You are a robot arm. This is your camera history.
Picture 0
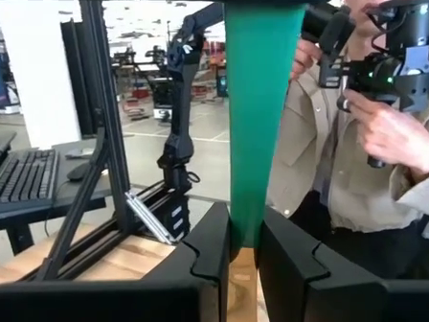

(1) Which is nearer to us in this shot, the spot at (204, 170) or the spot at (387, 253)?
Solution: The spot at (387, 253)
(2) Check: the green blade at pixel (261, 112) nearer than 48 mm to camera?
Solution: No
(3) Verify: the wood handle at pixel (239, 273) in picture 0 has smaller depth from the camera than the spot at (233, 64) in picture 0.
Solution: No
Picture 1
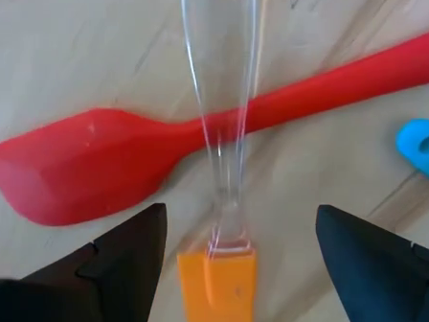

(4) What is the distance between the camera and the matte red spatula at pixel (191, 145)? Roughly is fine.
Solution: 105 mm
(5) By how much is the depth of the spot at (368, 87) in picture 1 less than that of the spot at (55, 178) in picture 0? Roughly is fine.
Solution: 756 mm
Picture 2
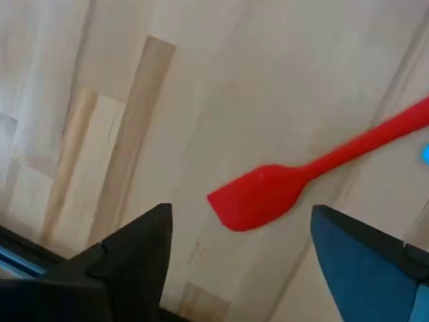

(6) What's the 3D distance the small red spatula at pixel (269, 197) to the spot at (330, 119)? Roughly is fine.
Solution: 67 mm
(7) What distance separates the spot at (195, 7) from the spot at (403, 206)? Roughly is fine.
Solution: 192 mm
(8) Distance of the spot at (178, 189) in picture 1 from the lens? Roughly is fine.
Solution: 114 mm
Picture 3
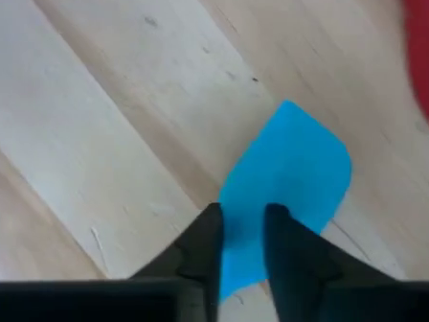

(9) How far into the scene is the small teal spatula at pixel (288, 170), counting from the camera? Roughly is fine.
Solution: 103 mm
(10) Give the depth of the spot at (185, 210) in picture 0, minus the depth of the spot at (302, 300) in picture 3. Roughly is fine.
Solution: 836 mm
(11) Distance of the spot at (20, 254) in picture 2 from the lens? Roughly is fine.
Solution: 261 mm
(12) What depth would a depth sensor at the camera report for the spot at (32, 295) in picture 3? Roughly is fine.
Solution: 35 mm
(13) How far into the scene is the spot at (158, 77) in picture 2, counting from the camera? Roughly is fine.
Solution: 222 mm
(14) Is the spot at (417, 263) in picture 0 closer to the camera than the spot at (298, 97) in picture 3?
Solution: No
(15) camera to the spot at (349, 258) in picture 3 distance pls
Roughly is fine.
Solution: 67 mm
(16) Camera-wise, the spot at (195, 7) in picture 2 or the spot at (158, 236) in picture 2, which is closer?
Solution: The spot at (158, 236) in picture 2
